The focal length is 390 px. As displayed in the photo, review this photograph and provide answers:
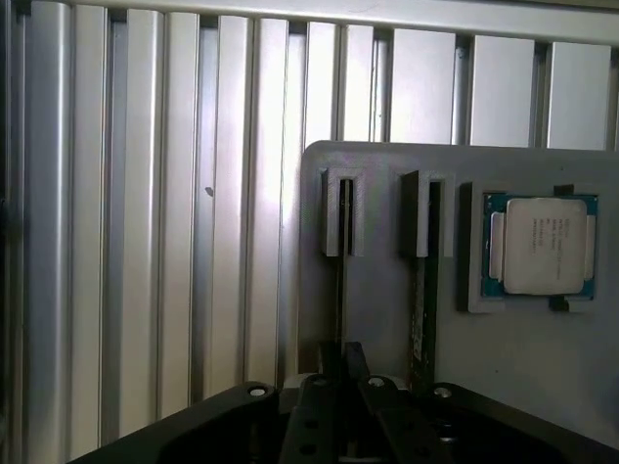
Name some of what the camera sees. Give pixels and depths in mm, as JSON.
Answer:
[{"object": "grey tray", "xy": [508, 360], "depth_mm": 182}, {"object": "ram", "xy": [339, 296], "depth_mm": 173}, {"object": "square silver processor", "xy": [541, 244], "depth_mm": 167}]

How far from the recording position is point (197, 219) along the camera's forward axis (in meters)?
0.181

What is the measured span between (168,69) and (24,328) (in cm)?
13.5

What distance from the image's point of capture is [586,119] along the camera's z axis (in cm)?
18.9

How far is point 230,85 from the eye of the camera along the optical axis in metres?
0.178

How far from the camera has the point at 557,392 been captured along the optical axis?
0.184 m

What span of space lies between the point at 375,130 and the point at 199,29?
9.4 cm

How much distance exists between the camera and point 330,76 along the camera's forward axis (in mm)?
181

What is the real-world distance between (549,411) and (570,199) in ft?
0.339

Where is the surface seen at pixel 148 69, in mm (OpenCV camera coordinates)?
(-73, -74, 175)

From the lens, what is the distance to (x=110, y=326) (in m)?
0.177

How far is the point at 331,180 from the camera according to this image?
151 mm

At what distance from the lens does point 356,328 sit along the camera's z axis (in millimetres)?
176

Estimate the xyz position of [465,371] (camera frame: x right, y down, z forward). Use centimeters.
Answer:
(7.4, 6.6, 18.0)

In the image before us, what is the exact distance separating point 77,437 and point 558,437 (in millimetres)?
193
